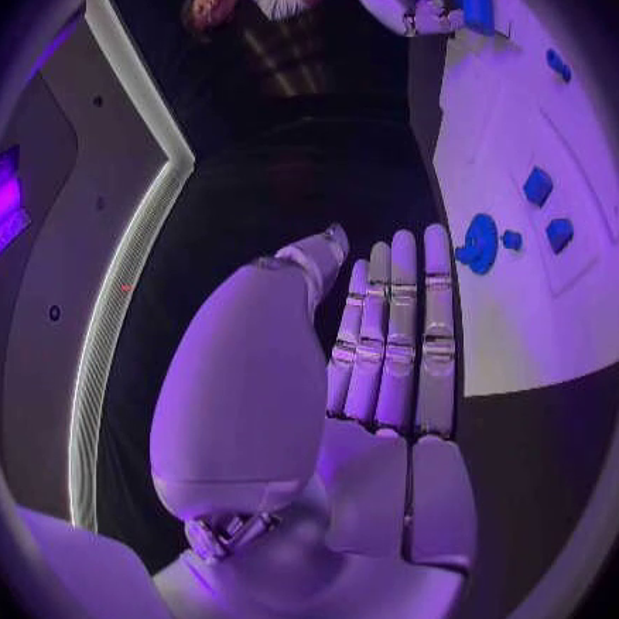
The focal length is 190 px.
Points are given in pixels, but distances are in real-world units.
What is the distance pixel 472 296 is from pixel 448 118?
254 millimetres

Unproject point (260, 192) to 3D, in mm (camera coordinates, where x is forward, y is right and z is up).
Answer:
(772, -214, 413)

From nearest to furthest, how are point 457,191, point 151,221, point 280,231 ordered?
point 457,191 < point 280,231 < point 151,221

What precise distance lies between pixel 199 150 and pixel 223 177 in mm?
601

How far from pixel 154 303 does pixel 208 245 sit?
0.438 m

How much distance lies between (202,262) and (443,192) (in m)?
0.891

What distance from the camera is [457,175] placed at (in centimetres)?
23.5

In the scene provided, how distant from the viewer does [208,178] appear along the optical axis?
102.2cm

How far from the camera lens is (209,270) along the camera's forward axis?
0.749 m

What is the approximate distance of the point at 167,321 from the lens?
0.768 meters

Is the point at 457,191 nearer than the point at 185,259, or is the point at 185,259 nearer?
the point at 457,191

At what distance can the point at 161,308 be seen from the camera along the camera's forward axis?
0.811 meters

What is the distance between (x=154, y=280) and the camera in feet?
2.992

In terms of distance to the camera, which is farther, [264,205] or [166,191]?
[166,191]

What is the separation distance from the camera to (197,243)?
84.3 centimetres

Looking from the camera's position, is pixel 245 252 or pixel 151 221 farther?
pixel 151 221

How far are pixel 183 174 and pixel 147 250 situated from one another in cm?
55.7

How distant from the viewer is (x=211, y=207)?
0.895 m

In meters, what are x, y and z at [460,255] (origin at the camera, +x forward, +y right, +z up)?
(0.219, 0.213, 0.060)

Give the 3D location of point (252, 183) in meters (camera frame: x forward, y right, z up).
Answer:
(0.820, -0.273, 0.486)

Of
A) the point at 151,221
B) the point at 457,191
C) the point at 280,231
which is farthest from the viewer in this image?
the point at 151,221

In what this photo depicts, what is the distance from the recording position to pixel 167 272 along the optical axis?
0.879m

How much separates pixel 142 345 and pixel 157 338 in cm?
17.3
